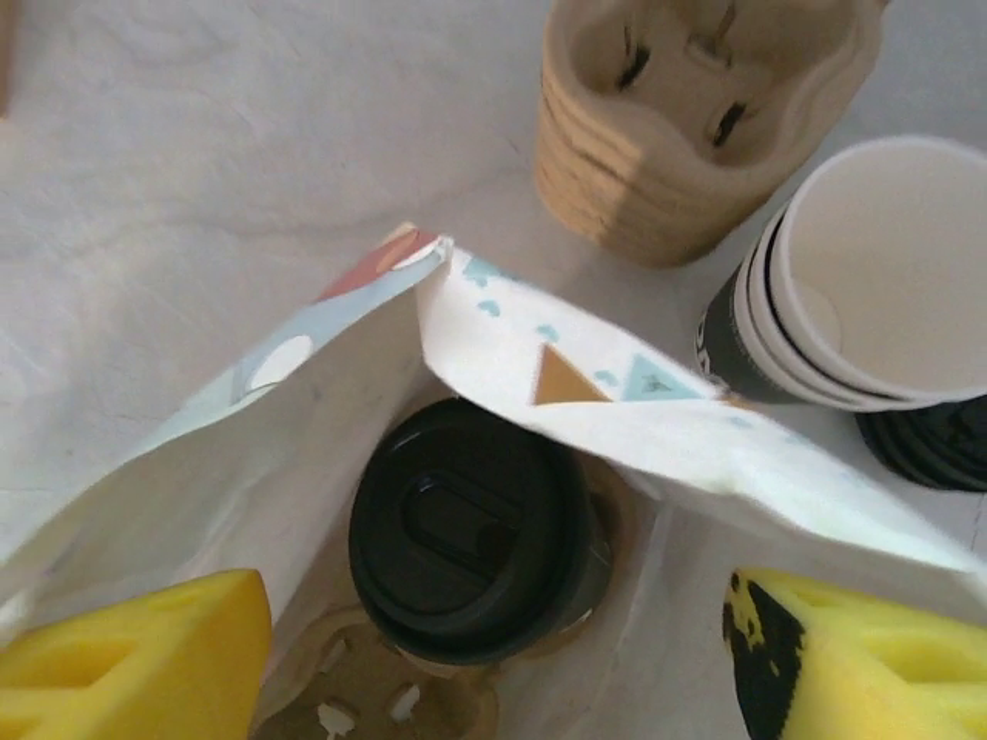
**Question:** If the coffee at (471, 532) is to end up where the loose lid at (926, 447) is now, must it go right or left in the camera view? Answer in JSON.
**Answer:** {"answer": "right"}

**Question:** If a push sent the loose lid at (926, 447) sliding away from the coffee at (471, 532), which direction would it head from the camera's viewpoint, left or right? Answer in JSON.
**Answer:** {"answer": "right"}

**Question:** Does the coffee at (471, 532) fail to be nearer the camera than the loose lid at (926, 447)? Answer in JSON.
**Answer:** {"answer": "no"}

